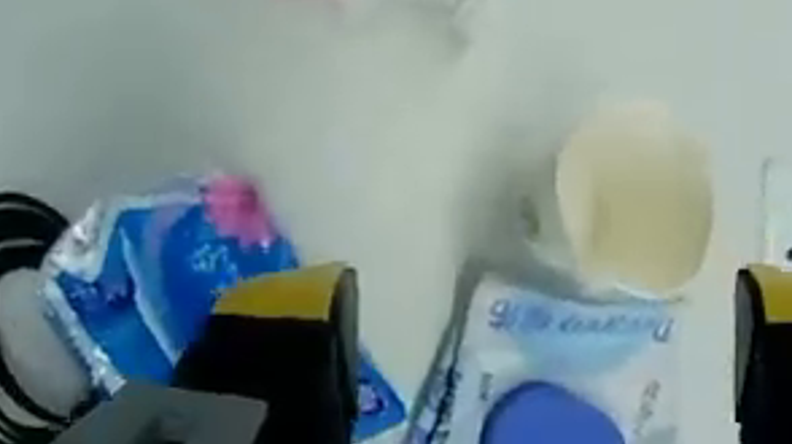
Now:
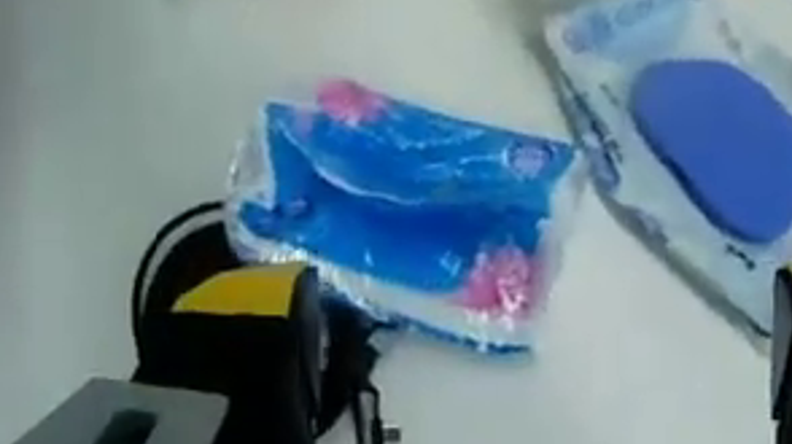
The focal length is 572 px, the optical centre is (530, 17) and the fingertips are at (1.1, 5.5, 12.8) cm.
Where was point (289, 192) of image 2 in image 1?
[113, 278]
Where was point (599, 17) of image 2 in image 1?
[545, 312]
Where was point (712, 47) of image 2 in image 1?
[622, 403]
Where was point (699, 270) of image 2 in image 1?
out of view
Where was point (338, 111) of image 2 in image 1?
[213, 211]
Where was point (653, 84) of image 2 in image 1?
[531, 403]
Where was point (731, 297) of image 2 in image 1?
out of view
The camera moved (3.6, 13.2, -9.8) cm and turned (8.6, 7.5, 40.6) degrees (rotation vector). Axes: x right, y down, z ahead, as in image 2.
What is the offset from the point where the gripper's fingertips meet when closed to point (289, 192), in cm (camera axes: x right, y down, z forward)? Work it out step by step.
In image 1: (113, 278)
Lens distortion: too large to triangulate
Depth by eye ≈ 21.5 cm
Right of the camera ≈ -10.1 cm
Down from the camera ≈ 7.3 cm
Offset = (right, down, depth) − fingertips = (-10.1, 7.3, 21.5) − (1.1, 5.5, 12.8) = (-11.2, 1.8, 8.7) cm
Would the fingertips close on that exact spot? no
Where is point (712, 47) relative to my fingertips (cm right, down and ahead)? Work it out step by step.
In image 1: (622, 403)
Lens distortion: too large to triangulate
Depth by eye ≈ 30.9 cm
Right of the camera ≈ 10.2 cm
Down from the camera ≈ 1.7 cm
Offset = (right, down, depth) − fingertips = (10.2, 1.7, 30.9) − (1.1, 5.5, 12.8) = (9.1, -3.8, 18.1) cm
Would the fingertips close on that exact spot? no
